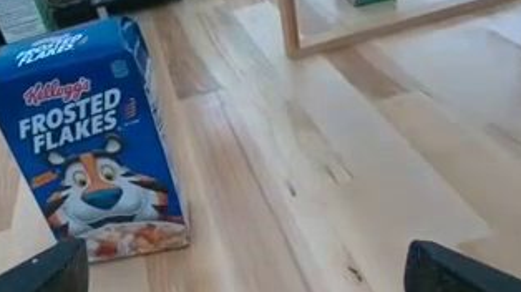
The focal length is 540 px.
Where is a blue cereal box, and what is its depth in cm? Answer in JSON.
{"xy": [67, 87], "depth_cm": 25.1}
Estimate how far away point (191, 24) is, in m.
0.599
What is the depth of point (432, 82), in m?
0.393
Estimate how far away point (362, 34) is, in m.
0.471
